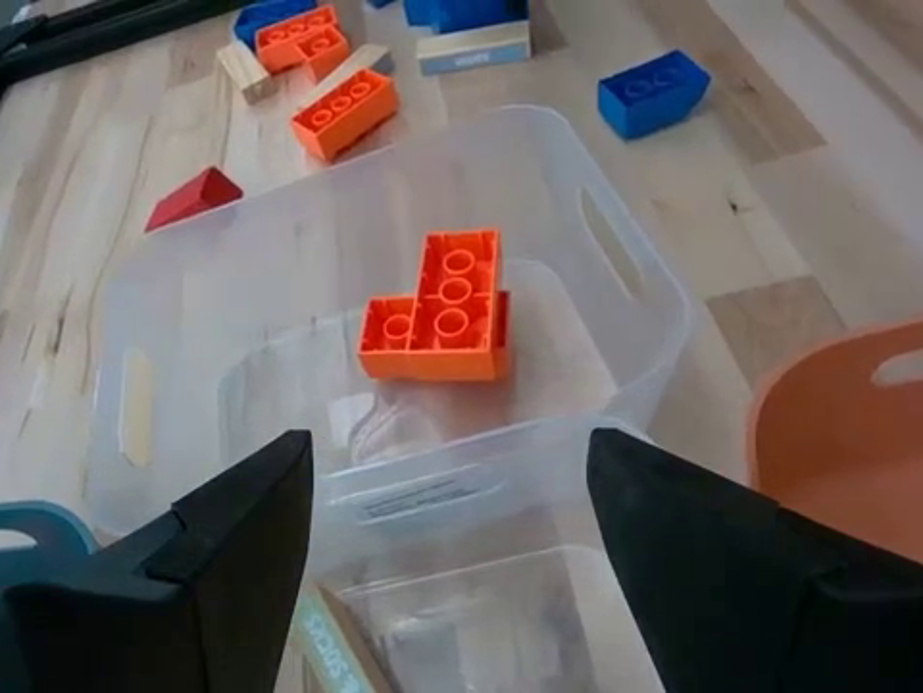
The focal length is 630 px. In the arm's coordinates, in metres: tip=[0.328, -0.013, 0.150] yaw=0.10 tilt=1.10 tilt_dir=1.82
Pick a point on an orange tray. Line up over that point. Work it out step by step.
Orange tray: pixel (875, 455)
Going straight down, the gripper lands at: (537, 673)
Offset right in the picture ≈ 0.121 m
Offset up in the picture ≈ 0.053 m
Picture right, in the arm's axes = (cos(yaw), sin(yaw)) = (cos(0.10), sin(0.10)) = (0.995, 0.100)
Picture up, in the arm's axes = (-sin(yaw), cos(yaw)) = (-0.100, 0.995)
Move = offset right * picture right + offset up * picture up = 0.121 * (0.995, 0.100) + 0.053 * (-0.100, 0.995) = (0.115, 0.065) m
Target = tip + move = (0.328, -0.013) + (0.115, 0.065) = (0.443, 0.052) m
Distance to move = sqrt(0.115^2 + 0.065^2) = 0.132 m
Lined up before the move (within 0.02 m)? 0.132 >= 0.02, so no
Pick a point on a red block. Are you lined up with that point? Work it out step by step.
Red block: pixel (208, 191)
Going straight down, the gripper lands at: (537, 673)
Offset right in the picture ≈ -0.154 m
Offset up in the picture ≈ 0.270 m
Picture right, in the arm's axes = (cos(yaw), sin(yaw)) = (cos(0.10), sin(0.10)) = (0.995, 0.100)
Picture up, in the arm's axes = (-sin(yaw), cos(yaw)) = (-0.100, 0.995)
Move = offset right * picture right + offset up * picture up = -0.154 * (0.995, 0.100) + 0.270 * (-0.100, 0.995) = (-0.180, 0.253) m
Target = tip + move = (0.328, -0.013) + (-0.180, 0.253) = (0.148, 0.240) m
Distance to move = sqrt((-0.180)^2 + 0.253^2) = 0.310 m
Lined up (within 0.02 m)? 0.310 >= 0.02, so no
